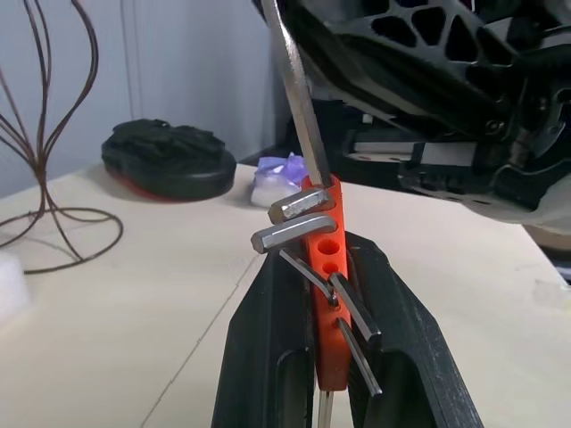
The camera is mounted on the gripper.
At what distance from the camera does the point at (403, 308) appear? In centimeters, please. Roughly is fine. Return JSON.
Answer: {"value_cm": 7}
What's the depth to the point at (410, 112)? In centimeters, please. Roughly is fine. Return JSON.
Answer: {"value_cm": 9}
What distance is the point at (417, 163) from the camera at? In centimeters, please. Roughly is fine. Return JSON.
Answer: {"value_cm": 11}
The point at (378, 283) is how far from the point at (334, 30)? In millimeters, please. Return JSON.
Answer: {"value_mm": 51}
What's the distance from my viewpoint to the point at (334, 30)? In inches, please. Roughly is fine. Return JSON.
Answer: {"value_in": 3}
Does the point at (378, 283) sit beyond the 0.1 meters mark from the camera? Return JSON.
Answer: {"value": false}
